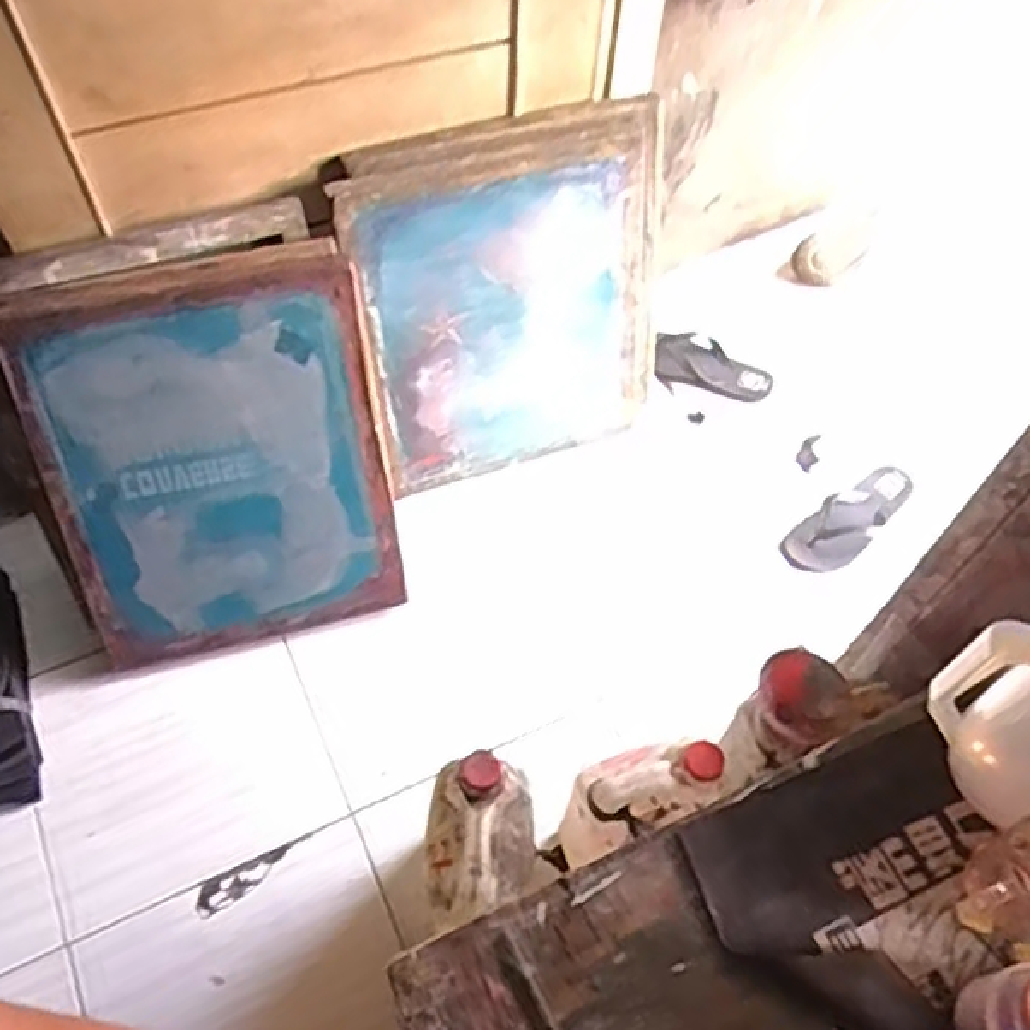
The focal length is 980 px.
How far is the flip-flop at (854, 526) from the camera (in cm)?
162.3
